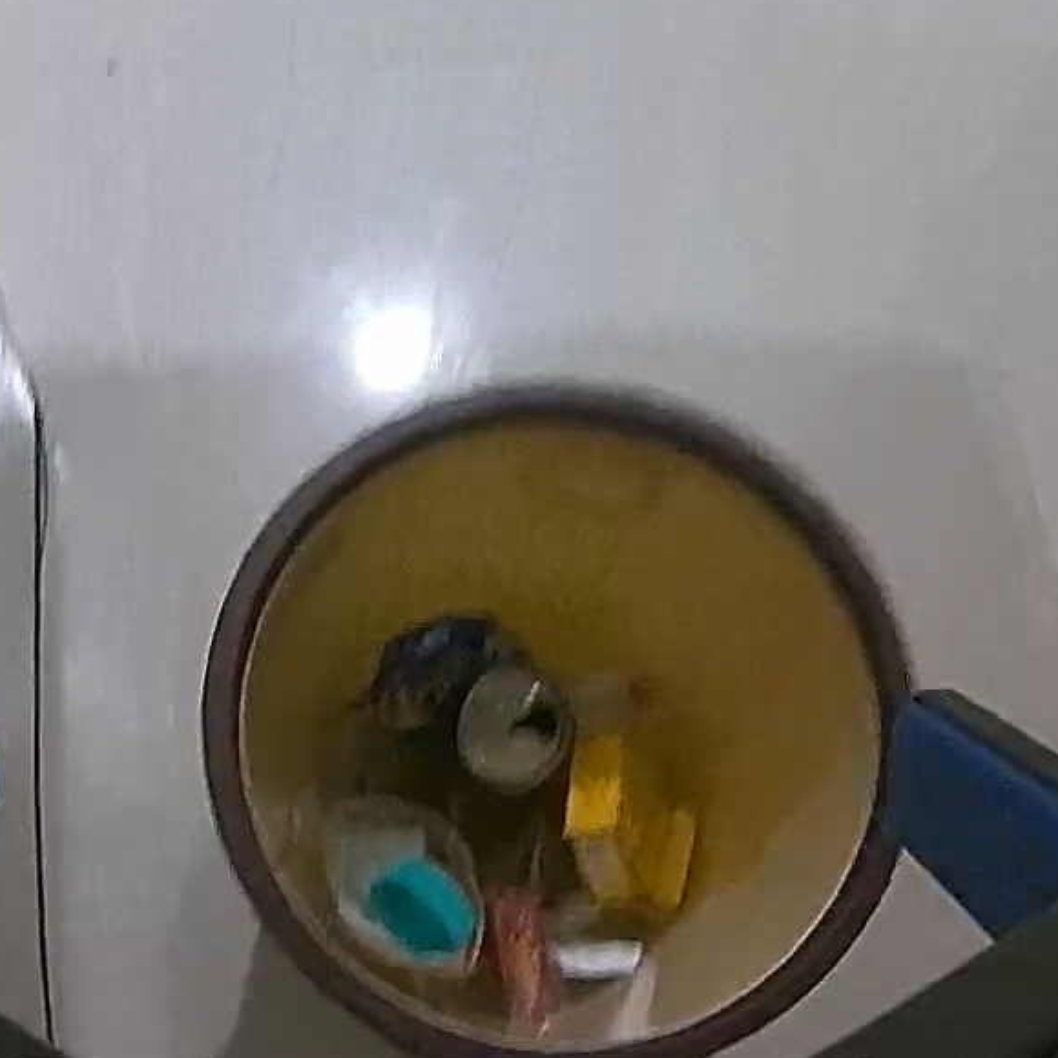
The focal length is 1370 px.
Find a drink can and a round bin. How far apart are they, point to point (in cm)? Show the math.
Drink can: pixel (515, 715), depth ≈ 60.0 cm
Round bin: pixel (785, 517), depth ≈ 49.7 cm
Gap in the image plane ≈ 13.7 cm
Depth gap = 60.0 - 49.7 = 10.3 cm
Total distance = √(gap in the image plane² + depth gap²) = √(13.7² + 10.3²) = 17.1 cm
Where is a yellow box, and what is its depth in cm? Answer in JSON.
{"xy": [601, 785], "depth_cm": 58.3}
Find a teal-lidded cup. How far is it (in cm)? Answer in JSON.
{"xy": [409, 900], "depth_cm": 56.9}
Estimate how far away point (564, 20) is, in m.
0.930
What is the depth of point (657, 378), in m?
0.811
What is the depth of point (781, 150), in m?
0.898
